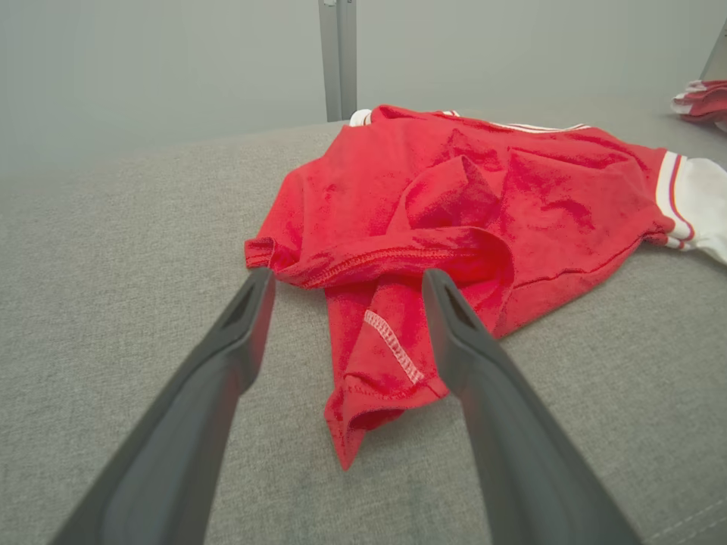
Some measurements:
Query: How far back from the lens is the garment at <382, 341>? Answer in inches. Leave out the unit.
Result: 6.8
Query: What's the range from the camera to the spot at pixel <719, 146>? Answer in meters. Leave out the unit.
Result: 0.397
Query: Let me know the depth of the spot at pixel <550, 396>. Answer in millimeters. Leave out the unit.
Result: 193
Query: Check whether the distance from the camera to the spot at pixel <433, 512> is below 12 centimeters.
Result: no
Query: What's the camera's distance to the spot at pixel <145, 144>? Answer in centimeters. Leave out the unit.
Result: 68.9
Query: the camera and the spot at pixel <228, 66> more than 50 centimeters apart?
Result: yes
